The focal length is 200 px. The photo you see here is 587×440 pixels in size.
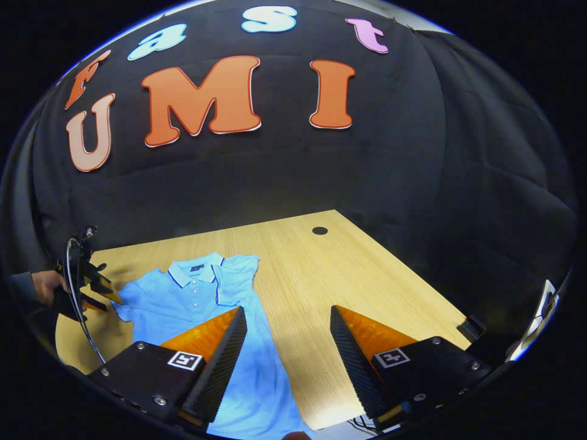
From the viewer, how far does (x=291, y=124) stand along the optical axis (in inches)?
20.73

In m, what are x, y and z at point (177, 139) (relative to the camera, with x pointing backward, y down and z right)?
(-0.442, -0.264, -0.327)

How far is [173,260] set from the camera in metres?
0.49

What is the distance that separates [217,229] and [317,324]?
19.88 inches

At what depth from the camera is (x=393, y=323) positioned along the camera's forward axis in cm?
29.2

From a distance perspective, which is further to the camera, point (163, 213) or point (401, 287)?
point (163, 213)

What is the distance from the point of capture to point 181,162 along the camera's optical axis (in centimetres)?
48.6

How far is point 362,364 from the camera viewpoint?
0.214ft

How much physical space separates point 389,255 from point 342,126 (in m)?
0.48

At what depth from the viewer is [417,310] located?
30.6 centimetres

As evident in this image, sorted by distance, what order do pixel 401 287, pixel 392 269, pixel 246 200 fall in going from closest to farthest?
1. pixel 401 287
2. pixel 392 269
3. pixel 246 200

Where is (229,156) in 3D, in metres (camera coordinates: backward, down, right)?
(-0.528, -0.213, -0.186)

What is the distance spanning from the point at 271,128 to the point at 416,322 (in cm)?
66.1

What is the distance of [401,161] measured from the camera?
2.170ft

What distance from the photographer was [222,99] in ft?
1.37

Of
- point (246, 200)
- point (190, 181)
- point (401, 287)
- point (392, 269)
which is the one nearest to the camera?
point (401, 287)

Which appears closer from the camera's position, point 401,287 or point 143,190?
point 401,287

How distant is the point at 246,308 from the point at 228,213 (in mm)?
392

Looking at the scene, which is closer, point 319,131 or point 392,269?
point 392,269

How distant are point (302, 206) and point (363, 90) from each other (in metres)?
0.55

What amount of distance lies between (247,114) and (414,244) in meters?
0.82

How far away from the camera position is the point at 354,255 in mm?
510

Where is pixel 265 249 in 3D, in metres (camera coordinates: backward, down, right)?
(-0.552, 0.094, -0.081)
